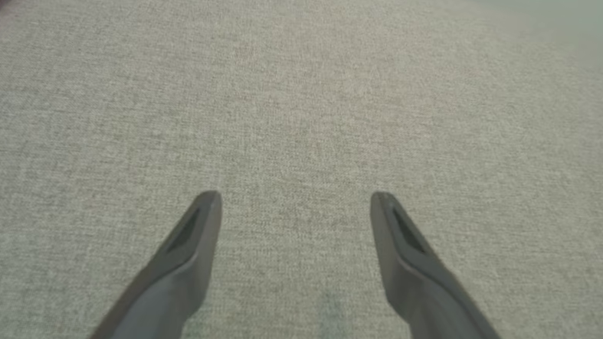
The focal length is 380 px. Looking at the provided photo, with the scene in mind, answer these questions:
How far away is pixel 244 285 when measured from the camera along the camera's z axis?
130mm

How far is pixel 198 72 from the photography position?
19.5 cm

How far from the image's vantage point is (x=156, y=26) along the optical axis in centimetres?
21.5

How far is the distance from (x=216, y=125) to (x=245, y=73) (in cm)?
4.5

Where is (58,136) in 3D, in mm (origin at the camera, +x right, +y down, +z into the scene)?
(-101, -14, 149)

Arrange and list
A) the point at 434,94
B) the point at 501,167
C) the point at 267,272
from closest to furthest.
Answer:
the point at 267,272
the point at 501,167
the point at 434,94

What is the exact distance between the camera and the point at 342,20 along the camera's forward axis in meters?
0.273

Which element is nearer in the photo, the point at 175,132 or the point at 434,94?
the point at 175,132

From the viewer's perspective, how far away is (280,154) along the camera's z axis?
17.0 cm

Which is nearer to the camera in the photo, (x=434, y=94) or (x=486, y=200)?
(x=486, y=200)

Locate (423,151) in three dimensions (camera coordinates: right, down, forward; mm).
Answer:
(61, -9, 192)

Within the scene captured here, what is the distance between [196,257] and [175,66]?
144 millimetres

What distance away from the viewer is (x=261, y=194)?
15.3 cm

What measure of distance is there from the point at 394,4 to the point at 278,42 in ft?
0.480

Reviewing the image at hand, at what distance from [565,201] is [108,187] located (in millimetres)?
214

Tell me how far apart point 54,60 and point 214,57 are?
7.9 centimetres

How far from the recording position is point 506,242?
0.167 meters

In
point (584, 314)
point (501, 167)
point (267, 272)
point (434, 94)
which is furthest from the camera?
point (434, 94)

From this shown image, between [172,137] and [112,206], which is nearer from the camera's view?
[112,206]

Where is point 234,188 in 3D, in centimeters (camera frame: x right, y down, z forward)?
(-2.8, 0.8, 15.2)

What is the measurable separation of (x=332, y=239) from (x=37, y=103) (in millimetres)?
140

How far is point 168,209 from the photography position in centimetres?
14.0

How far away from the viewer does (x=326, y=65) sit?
0.225 meters
